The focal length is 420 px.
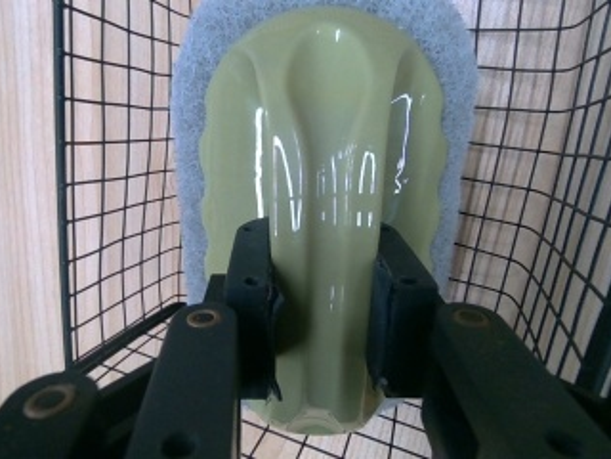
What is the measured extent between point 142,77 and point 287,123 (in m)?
0.149

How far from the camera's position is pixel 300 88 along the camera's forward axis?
0.078 m

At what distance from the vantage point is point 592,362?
6.8 centimetres

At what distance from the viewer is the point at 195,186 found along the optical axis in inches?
4.33

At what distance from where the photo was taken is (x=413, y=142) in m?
0.095

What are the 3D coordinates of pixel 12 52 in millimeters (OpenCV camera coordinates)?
(-165, -100, 219)

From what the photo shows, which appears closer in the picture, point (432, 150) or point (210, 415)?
point (210, 415)

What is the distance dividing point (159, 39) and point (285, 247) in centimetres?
14.4

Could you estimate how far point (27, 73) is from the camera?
0.718 ft

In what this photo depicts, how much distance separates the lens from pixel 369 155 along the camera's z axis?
7.9 centimetres

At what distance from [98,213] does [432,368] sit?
0.671 ft

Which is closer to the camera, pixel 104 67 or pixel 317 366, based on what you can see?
pixel 317 366

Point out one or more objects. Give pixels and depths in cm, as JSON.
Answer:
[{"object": "green-handled scrubber", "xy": [325, 173], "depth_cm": 8.0}]

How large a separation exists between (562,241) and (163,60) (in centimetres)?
18.3

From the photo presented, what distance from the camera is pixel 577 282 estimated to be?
0.159 m

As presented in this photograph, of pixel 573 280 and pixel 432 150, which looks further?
pixel 573 280

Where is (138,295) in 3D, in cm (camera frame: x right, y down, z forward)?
(-9.3, 3.6, 22.3)

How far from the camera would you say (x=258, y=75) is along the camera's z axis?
8.0 cm
